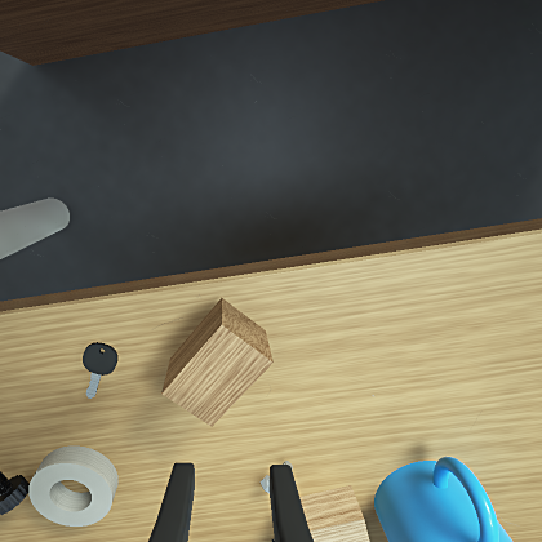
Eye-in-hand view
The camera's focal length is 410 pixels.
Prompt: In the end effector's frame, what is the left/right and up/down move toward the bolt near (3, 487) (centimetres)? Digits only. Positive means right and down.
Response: -17.4, 11.3

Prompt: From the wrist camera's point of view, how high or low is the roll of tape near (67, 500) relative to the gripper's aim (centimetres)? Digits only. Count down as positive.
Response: 13.5

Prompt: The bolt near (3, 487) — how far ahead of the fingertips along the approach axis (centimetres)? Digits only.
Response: 11.3

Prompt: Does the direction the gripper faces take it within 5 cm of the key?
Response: No.

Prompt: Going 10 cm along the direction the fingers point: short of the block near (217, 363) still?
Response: No.

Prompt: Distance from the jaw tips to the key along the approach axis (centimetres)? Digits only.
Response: 12.6

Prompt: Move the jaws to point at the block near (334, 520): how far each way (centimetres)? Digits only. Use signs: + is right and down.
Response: 7.8, 13.6

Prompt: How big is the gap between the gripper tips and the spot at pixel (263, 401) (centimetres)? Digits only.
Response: 14.4

